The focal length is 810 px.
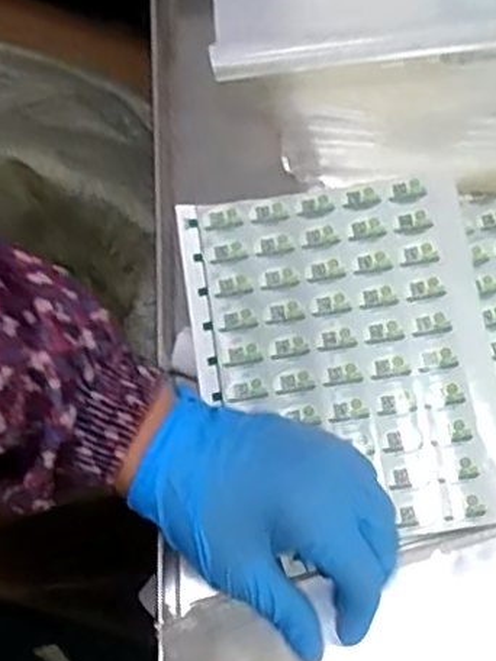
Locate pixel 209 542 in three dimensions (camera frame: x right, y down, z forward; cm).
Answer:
(-1.6, 8.7, 32.8)

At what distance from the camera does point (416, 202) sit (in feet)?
1.589

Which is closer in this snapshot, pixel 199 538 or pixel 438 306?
pixel 199 538

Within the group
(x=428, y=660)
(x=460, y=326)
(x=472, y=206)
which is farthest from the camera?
(x=472, y=206)

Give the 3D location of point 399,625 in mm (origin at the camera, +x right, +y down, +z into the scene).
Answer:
(80, 157, 409)

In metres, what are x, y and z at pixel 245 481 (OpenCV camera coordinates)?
(-0.001, 0.062, 0.326)

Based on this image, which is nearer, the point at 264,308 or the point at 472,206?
the point at 264,308

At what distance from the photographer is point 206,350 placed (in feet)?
1.539

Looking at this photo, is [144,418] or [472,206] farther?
[472,206]

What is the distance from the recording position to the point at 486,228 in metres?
0.518

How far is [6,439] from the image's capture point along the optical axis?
0.320 metres

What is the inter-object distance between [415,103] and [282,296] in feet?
0.526

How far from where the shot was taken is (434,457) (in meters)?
0.428

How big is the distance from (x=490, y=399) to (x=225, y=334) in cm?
15.5

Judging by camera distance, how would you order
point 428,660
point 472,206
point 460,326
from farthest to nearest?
point 472,206 → point 460,326 → point 428,660

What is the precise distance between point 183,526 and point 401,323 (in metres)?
0.192

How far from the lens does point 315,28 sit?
20.81 inches

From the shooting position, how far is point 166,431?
33.6 cm

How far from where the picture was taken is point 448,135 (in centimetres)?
53.2

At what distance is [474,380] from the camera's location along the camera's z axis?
444 millimetres

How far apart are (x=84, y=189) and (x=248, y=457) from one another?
30.2cm

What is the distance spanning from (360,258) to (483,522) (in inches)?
6.60

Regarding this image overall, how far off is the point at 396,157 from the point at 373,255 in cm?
8.5
